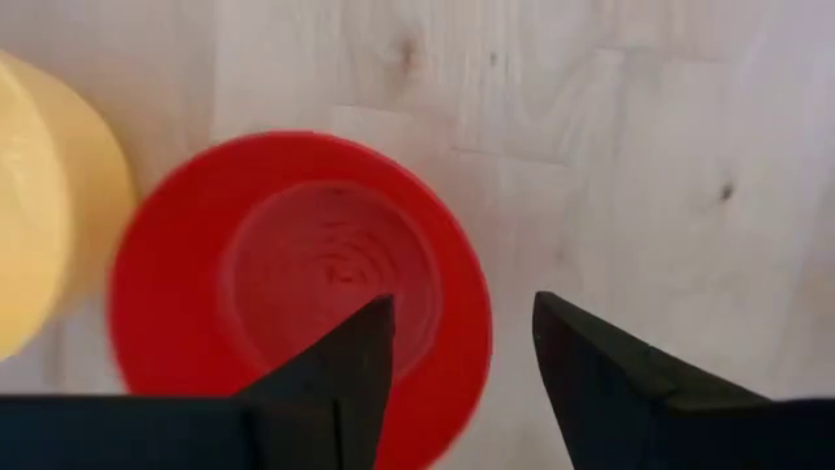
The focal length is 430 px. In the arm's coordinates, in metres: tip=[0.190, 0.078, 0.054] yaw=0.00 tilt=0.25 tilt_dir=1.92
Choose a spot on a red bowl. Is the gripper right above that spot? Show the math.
Red bowl: at (299, 290)
Spot straight below the gripper: (459, 270)
Gap right in the picture ≈ -0.065 m
Gap up in the picture ≈ -0.011 m
Picture right, in the arm's axes = (cos(yaw), sin(yaw)) = (cos(0.00), sin(0.00)) = (1.000, 0.000)
Picture up, in the arm's axes = (-sin(yaw), cos(yaw)) = (0.000, 1.000)
Move = gap right * picture right + gap up * picture up = -0.065 * (1.000, 0.000) + (-0.011) * (0.000, 1.000) = (-0.065, -0.011) m
Target = tip + move = (0.190, 0.078) + (-0.065, -0.011) = (0.125, 0.067) m
Length of the move = sqrt((-0.065)^2 + (-0.011)^2) = 0.066 m
Lined up (within 0.02 m)? 0.066 >= 0.02, so no
